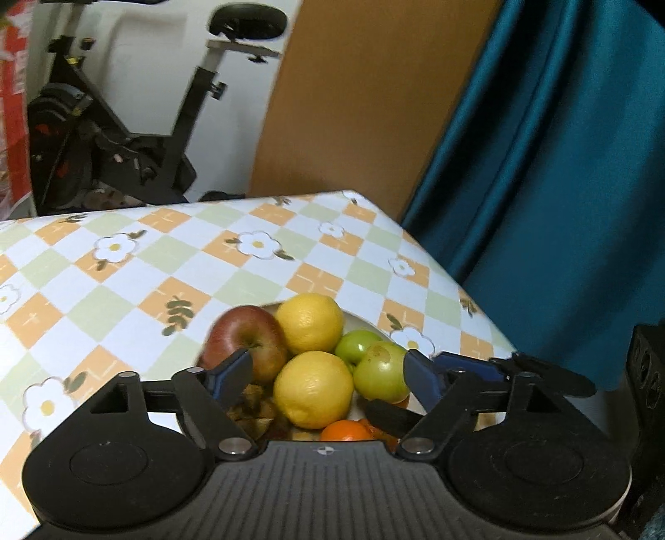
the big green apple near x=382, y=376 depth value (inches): 8.4
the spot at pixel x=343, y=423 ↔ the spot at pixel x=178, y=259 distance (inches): 9.9
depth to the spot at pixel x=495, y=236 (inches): 18.2
